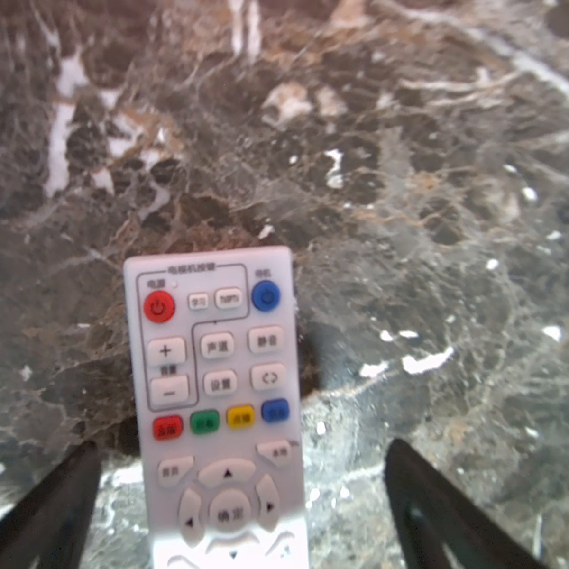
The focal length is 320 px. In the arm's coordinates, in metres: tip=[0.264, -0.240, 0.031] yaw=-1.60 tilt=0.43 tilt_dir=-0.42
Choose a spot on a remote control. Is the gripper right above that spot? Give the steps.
Remote control: at (212, 305)
Going straight down, the gripper lands at: (233, 448)
Offset right in the image ≈ -0.006 m
Offset up in the image ≈ 0.043 m
Image right, in the arm's axes = (cos(yaw), sin(yaw)) = (cos(-1.60), sin(-1.60)) = (-0.029, -1.000)
Image up, in the arm's axes = (-sin(yaw), cos(yaw)) = (1.000, -0.029)
Move = offset right * image right + offset up * image up = -0.006 * (-0.029, -1.000) + 0.043 * (1.000, -0.029) = (0.043, 0.005) m
Target = tip + move = (0.264, -0.240) + (0.043, 0.005) = (0.307, -0.235) m
Length of the move = sqrt(0.043^2 + 0.005^2) = 0.043 m
Lined up (within 0.02 m)? 0.043 >= 0.02, so no
